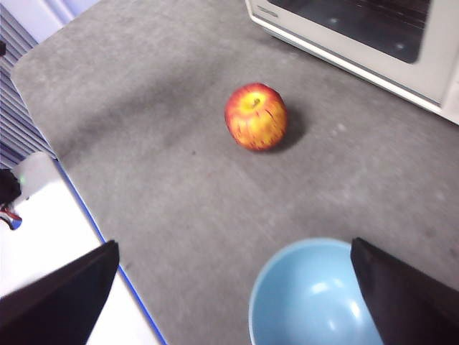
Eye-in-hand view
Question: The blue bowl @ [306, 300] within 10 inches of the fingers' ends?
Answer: yes

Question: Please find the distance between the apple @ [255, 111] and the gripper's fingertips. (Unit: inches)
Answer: about 10.0 inches

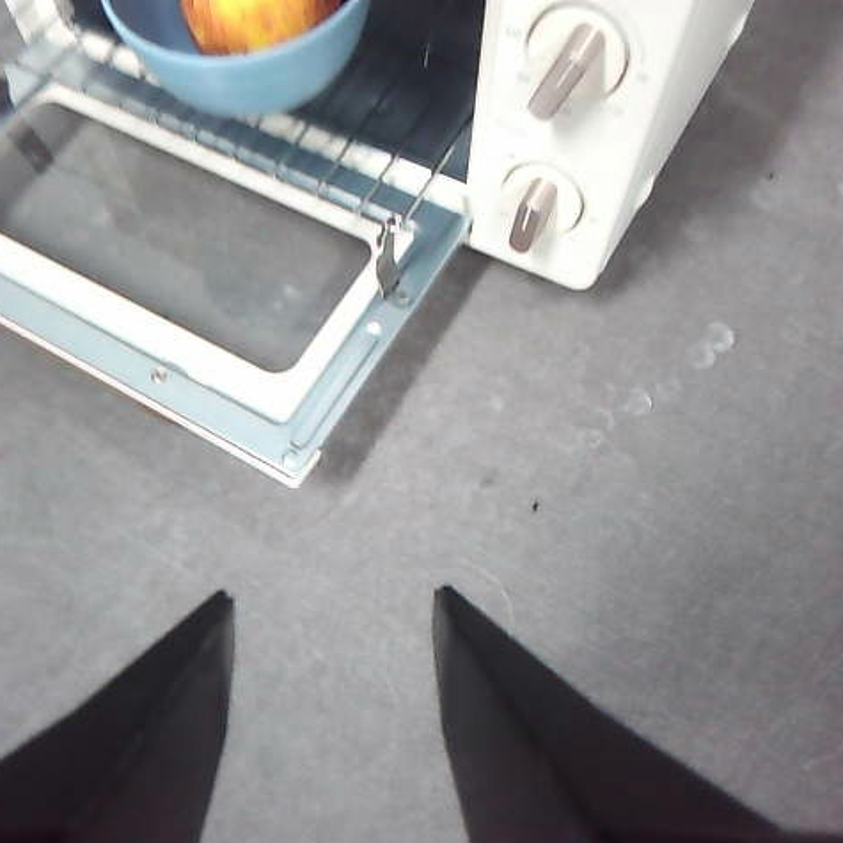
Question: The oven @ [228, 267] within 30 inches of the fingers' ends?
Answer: yes

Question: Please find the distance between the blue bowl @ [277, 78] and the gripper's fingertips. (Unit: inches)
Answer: about 10.9 inches

